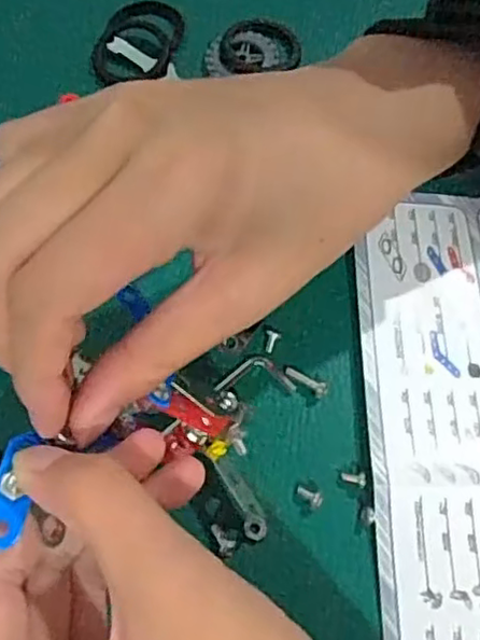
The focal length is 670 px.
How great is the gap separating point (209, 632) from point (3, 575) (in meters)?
0.053

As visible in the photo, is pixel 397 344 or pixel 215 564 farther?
pixel 397 344

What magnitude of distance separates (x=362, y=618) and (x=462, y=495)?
0.166 feet

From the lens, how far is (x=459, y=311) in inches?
10.32

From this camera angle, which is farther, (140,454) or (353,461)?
(353,461)

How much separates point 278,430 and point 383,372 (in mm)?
43

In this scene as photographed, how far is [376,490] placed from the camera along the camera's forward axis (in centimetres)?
23.3

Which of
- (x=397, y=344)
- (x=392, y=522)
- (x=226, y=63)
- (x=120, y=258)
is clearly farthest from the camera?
(x=226, y=63)

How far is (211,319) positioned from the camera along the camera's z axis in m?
0.174

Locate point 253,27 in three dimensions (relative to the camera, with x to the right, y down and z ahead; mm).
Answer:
(6, -138, 310)

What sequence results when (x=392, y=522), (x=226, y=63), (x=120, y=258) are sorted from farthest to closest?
(x=226, y=63) > (x=392, y=522) > (x=120, y=258)

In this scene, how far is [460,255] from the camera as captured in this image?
10.68 inches

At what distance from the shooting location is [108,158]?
14.5 centimetres

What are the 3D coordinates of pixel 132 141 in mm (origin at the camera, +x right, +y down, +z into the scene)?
(-24, -39, 143)

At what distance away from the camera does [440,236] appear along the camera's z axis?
0.895ft

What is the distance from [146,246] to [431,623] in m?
0.156

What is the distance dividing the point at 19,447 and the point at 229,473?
3.38 inches

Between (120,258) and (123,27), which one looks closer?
(120,258)

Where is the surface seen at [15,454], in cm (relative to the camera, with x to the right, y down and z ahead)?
(-5.7, 3.4, 17.0)

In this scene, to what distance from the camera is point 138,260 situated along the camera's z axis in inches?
5.65

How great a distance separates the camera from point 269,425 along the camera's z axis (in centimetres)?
24.4

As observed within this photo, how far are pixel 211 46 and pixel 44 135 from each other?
0.167m

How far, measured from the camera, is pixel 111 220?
5.44 inches
